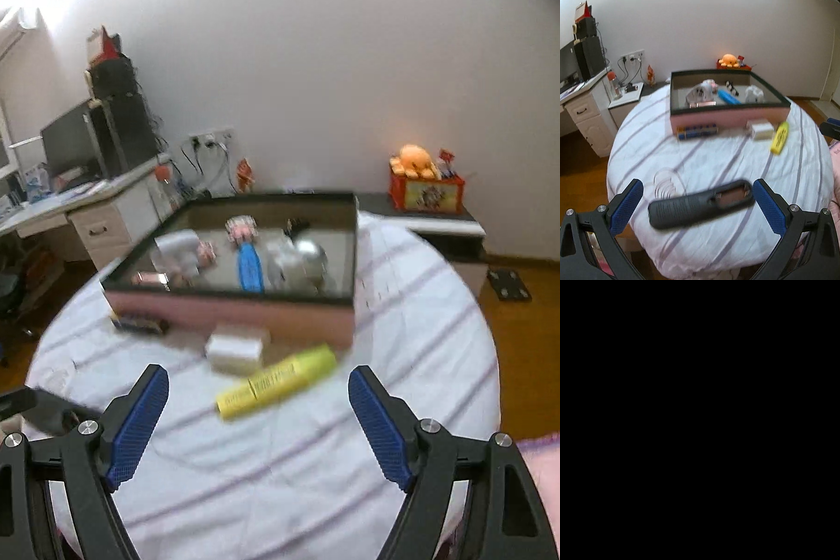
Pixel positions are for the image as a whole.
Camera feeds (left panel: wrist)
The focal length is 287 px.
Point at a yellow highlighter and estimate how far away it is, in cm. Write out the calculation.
Position in the image: (277, 381)
Endpoints: (268, 366), (284, 400)
Apparent size = sqrt((284 - 268)**2 + (400 - 366)**2) = 38 px
Real size ~ 3.0 cm
Distance from the camera = focal length * real size / apparent size = 287 * 3.0 / 38 = 22.7 cm
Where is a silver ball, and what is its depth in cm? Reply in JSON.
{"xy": [311, 257], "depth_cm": 29.0}
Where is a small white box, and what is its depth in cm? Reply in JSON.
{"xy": [237, 348], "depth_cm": 24.4}
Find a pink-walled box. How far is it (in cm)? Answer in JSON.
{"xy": [244, 312], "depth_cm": 25.3}
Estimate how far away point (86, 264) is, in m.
2.104
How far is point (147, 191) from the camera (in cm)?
120.0
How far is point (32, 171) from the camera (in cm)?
153.0
